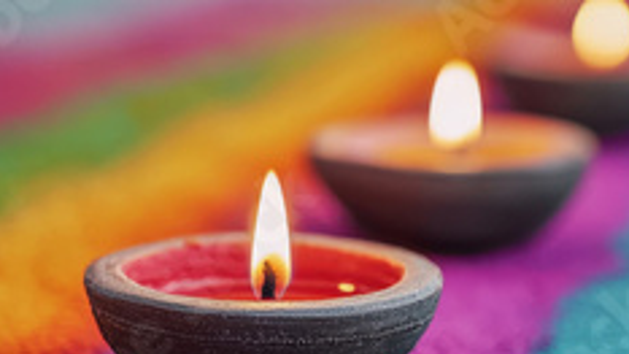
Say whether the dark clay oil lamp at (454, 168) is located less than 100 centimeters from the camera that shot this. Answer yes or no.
yes
